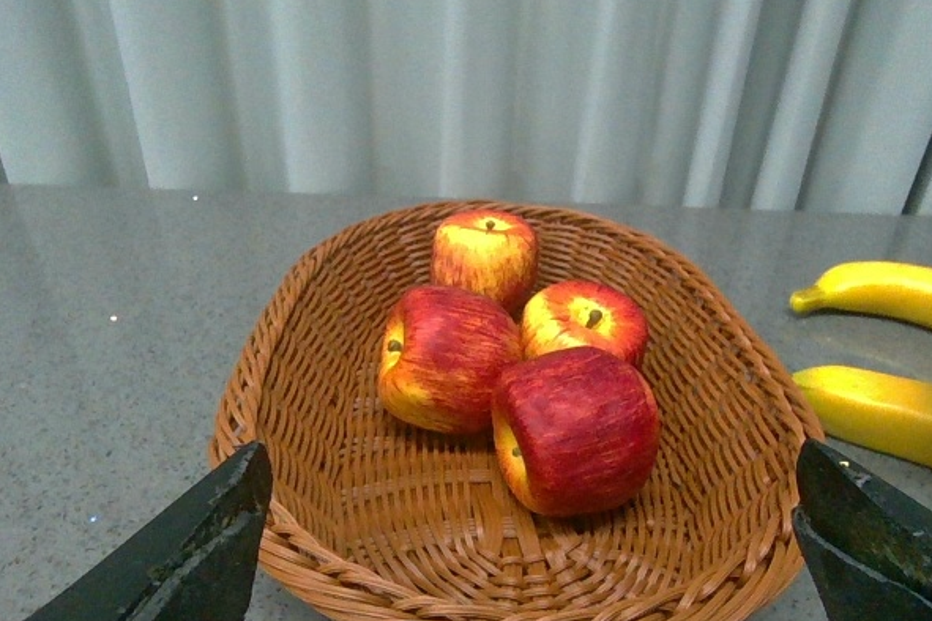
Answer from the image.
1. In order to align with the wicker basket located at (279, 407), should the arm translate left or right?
Left.
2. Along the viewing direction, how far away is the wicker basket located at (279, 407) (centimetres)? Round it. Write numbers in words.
Twenty-seven centimetres.
